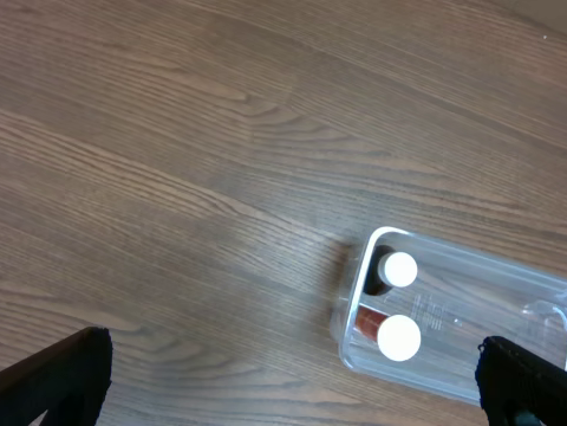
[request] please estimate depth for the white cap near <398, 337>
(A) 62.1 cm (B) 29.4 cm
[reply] (B) 29.4 cm
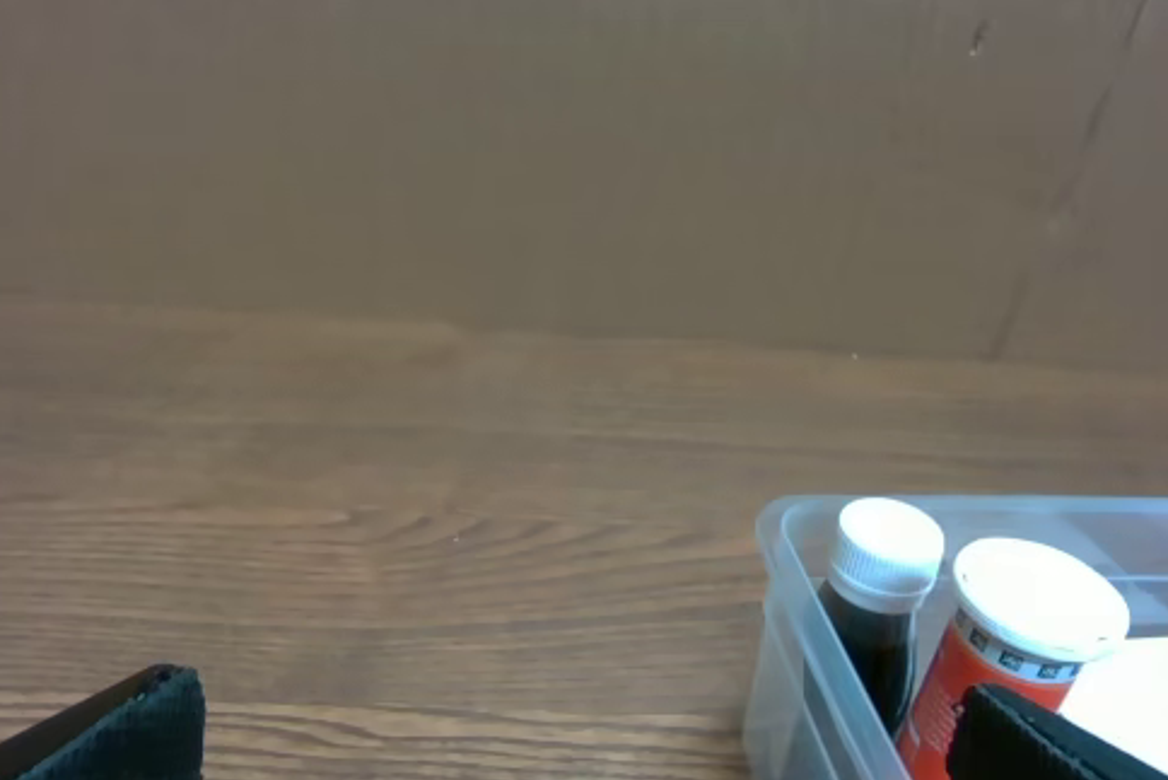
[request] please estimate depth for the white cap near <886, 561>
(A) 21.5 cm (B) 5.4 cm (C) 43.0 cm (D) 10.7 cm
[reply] (A) 21.5 cm
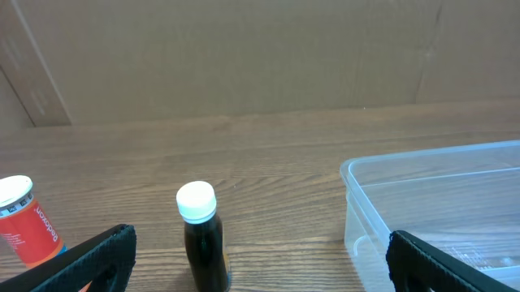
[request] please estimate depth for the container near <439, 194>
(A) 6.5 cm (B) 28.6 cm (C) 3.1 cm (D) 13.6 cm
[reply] (B) 28.6 cm
